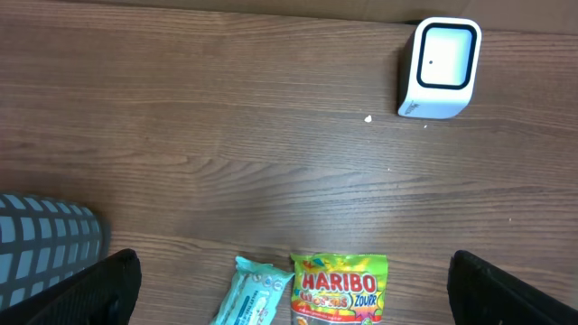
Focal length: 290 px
> Compared with the jaws, is the teal packet on the left or the right?
Left.
> How far does the arm still need to advance before the fingertips are even with the teal packet?
Approximately 19.3 centimeters.
> Figure out if the end effector must move up or down in its own image frame to point at the teal packet.
Down.
